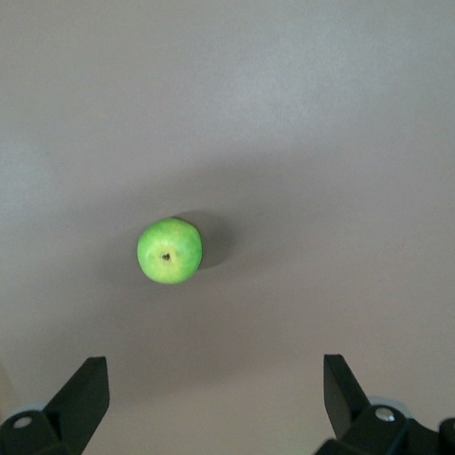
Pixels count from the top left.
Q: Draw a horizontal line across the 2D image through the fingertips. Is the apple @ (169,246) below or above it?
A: above
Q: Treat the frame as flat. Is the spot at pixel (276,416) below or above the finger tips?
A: below
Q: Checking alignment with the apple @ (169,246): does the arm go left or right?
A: left
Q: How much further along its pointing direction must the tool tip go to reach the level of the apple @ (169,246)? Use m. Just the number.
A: 0.268
